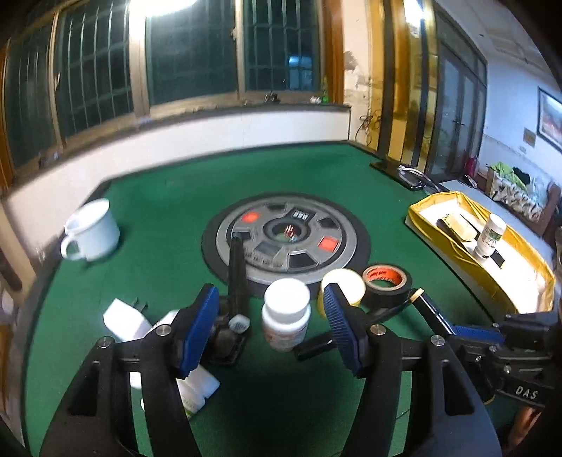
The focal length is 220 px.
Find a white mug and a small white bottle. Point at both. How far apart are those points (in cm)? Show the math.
White mug: at (92, 229), depth ≈ 21.3 cm
Small white bottle: at (285, 311), depth ≈ 12.8 cm
Gap in the image plane ≈ 24.7 cm
Depth gap = 21.3 − 12.8 = 8.5 cm
Straight-line distance = √(gap in the image plane² + depth gap²) = √(24.7² + 8.5²) = 26.1 cm
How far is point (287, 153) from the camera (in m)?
0.590
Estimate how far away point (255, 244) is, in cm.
27.0
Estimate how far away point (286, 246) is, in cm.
26.4
